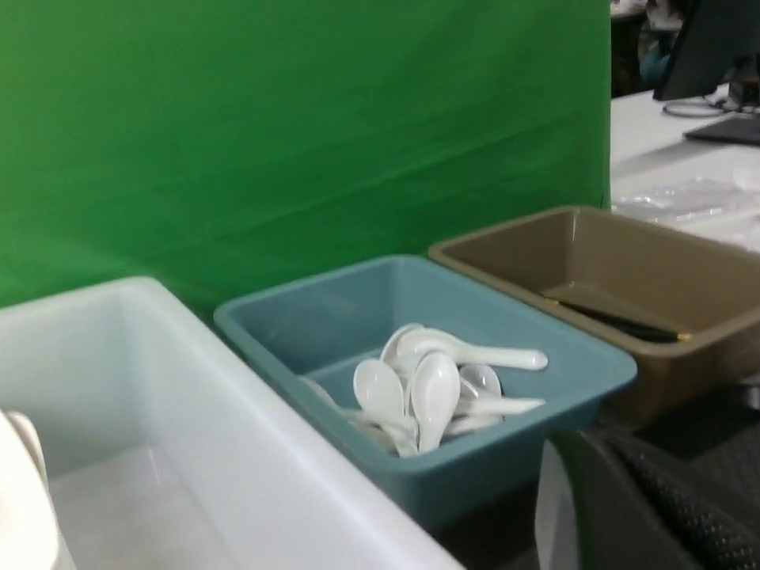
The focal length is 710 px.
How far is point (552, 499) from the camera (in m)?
0.12
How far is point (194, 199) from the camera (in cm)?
63.4
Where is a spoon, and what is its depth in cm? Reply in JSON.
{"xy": [435, 382], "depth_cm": 61.3}
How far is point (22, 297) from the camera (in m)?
0.59
